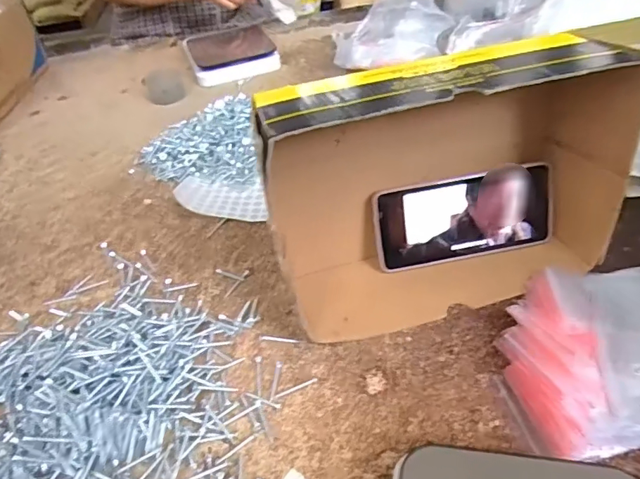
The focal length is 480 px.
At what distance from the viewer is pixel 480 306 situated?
411 millimetres

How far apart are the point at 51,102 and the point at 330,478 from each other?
77.3 cm

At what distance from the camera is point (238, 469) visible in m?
0.33

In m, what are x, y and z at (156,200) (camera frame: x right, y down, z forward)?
(-0.199, -0.048, 0.581)

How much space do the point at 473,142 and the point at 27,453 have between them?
1.380 feet

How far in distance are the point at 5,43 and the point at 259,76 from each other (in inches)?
16.75

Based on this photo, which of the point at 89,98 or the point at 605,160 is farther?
the point at 89,98

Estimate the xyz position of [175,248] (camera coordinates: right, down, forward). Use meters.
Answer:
(-0.155, 0.009, 0.511)

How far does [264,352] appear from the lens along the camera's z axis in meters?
0.40

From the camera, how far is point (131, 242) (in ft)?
1.72

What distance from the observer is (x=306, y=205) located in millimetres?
412

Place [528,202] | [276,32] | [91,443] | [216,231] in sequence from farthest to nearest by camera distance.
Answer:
1. [276,32]
2. [216,231]
3. [528,202]
4. [91,443]

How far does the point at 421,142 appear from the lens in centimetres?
41.4

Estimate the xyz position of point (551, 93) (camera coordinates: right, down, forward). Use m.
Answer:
(0.196, -0.124, 0.404)

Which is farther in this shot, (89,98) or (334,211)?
(89,98)

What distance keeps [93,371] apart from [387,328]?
237 millimetres

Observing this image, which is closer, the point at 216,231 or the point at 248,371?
the point at 248,371

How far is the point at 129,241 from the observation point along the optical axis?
20.70 inches

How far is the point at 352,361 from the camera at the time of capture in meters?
0.38

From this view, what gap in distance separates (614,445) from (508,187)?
0.716 ft

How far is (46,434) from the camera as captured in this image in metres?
0.33

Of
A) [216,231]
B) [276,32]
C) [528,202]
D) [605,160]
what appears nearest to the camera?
[605,160]

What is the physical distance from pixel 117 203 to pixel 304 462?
1.304ft
